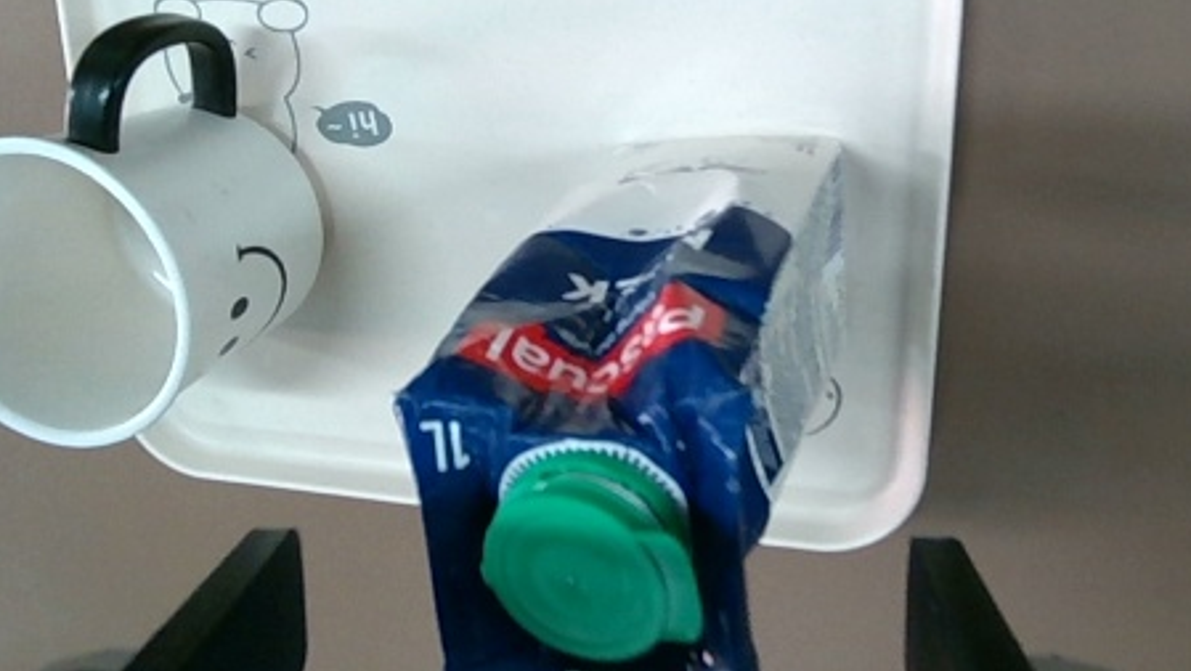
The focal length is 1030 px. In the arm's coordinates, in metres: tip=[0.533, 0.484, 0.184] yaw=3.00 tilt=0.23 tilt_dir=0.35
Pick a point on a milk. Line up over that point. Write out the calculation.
Milk: pixel (624, 454)
Going straight down, the gripper lands at: (615, 563)
Error right in the picture ≈ 0.004 m
Error up in the picture ≈ 0.024 m
Picture right, in the arm's axes = (cos(yaw), sin(yaw)) = (cos(3.00), sin(3.00)) = (-0.990, 0.141)
Picture up, in the arm's axes = (-sin(yaw), cos(yaw)) = (-0.141, -0.990)
Move = error right × picture right + error up × picture up = 0.004 × (-0.990, 0.141) + 0.024 × (-0.141, -0.990) = (-0.007, -0.023) m
Goal = tip + move = (0.533, 0.484) + (-0.007, -0.023) = (0.526, 0.461) m
Distance to move = √((-0.007)² + (-0.023)²) = 0.024 m
Lined up before the move (within 0.02 m)? 0.024 ≥ 0.02, so no
